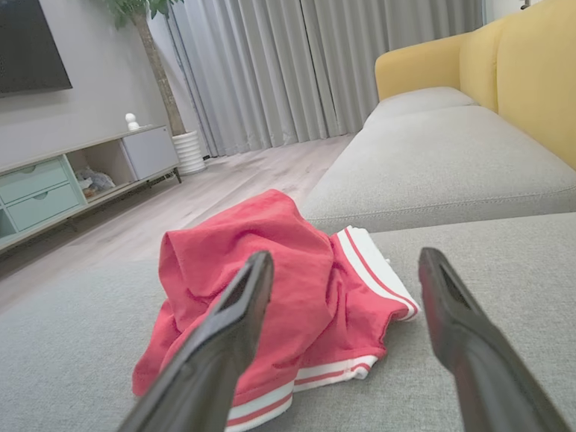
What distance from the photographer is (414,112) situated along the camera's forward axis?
5.150ft

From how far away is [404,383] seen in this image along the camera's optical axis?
22.5 cm

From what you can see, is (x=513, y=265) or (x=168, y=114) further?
(x=168, y=114)

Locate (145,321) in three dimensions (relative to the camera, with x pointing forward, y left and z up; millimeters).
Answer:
(397, 146, -109)

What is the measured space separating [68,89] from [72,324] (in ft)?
9.095

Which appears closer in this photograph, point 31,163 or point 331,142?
point 31,163

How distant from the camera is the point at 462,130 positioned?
95.5cm

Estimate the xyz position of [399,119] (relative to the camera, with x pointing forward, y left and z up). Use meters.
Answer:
(1.417, -0.438, 0.382)

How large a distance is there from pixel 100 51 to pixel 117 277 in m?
3.119

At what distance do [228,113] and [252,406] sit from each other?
13.327 feet

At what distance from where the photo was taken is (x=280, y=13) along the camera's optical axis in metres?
3.543

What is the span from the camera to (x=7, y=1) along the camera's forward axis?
94.08 inches

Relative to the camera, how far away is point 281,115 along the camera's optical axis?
3.883m

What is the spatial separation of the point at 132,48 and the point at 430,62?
251.1cm

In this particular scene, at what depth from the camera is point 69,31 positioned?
9.379 ft

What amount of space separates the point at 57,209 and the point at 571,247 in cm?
248.5

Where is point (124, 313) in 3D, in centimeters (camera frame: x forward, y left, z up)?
(42.8, 17.8, -10.8)

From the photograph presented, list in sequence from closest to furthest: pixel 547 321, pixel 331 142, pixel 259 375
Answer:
pixel 259 375 < pixel 547 321 < pixel 331 142

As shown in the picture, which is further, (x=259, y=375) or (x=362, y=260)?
(x=362, y=260)

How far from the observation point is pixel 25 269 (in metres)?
2.029

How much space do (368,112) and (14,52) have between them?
2690 mm

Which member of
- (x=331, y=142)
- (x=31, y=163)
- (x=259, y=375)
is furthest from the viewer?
(x=331, y=142)

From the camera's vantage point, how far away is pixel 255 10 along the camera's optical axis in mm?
3600
